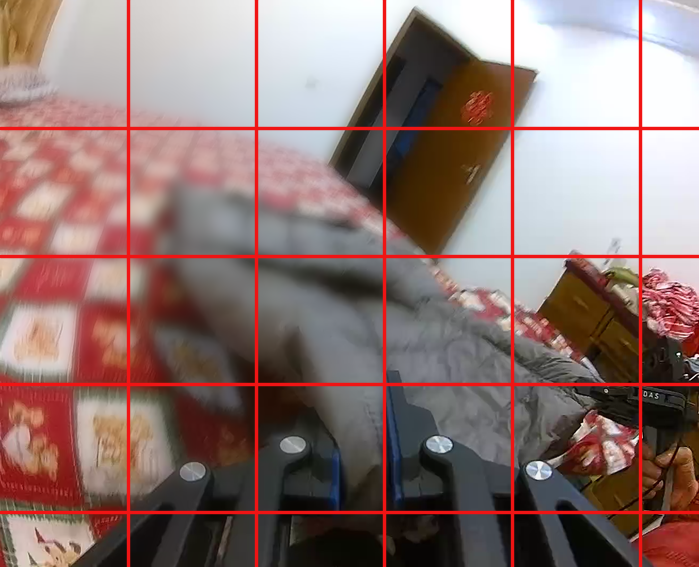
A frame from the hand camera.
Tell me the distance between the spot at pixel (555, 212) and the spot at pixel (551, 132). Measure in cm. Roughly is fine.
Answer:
Approximately 64cm.
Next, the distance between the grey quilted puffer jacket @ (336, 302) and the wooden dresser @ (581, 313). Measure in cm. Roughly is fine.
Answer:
roughly 125cm
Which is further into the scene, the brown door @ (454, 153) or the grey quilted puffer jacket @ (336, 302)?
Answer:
The brown door, I'd say.
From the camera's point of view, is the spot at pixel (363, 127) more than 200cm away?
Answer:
yes
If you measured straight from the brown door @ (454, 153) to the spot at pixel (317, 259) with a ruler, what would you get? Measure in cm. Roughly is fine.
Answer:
Estimated: 255cm.
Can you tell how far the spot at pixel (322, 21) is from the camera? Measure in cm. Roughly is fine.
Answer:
Estimated at 186cm.
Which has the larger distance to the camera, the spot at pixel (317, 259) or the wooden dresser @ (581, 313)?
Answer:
The wooden dresser @ (581, 313) sits farther back.
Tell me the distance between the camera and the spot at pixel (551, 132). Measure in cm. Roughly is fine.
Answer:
Estimated at 186cm.
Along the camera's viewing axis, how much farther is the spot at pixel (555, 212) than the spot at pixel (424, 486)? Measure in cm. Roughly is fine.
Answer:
Depth difference is 173cm.
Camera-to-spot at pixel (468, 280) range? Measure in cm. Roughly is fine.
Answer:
The spot at pixel (468, 280) sits about 237cm away.
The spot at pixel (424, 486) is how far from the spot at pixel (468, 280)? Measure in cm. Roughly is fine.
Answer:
Around 247cm.
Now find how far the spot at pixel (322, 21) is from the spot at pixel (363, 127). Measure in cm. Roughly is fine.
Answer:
~222cm
